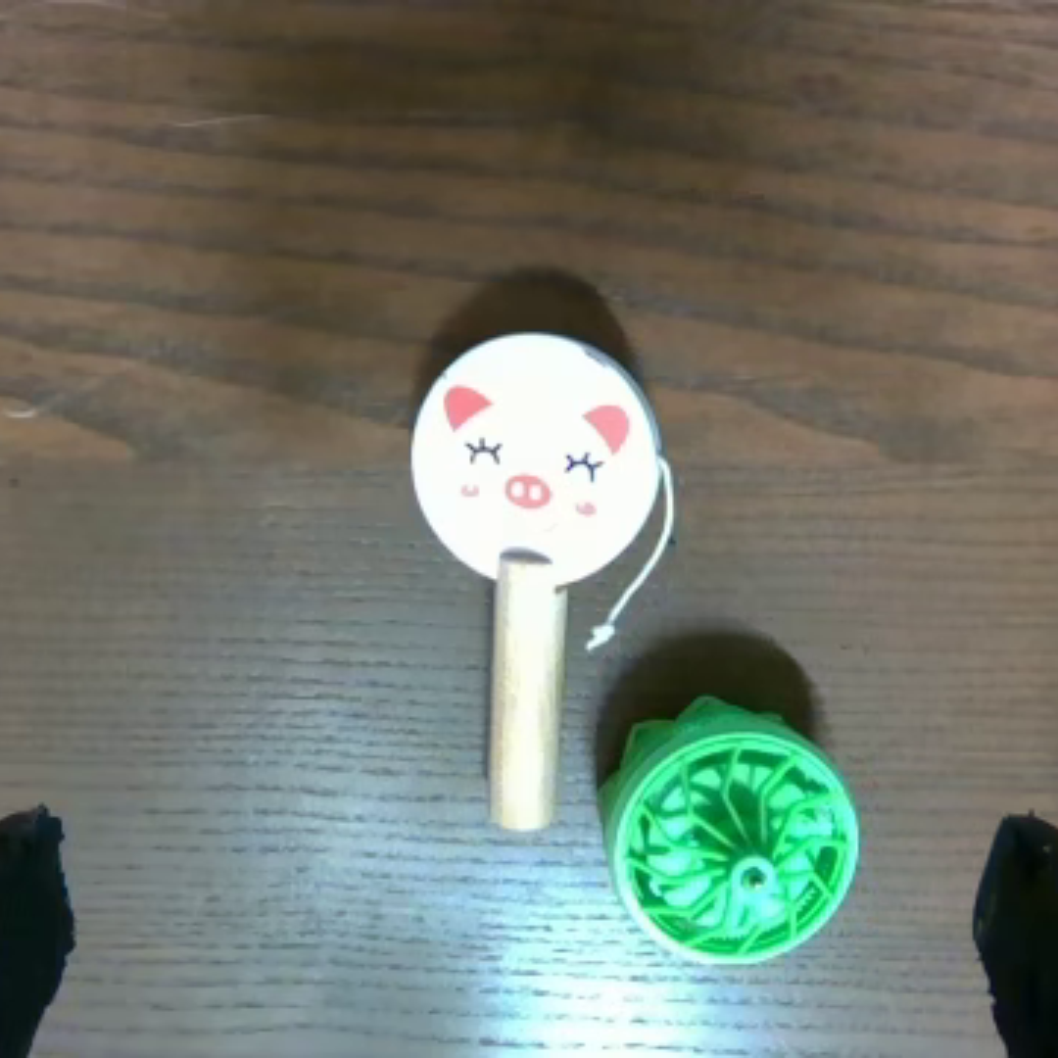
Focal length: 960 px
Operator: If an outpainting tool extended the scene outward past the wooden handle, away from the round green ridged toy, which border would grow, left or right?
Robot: left
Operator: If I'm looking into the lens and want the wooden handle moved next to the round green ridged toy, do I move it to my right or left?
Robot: left
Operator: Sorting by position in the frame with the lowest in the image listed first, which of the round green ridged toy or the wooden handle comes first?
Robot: the round green ridged toy
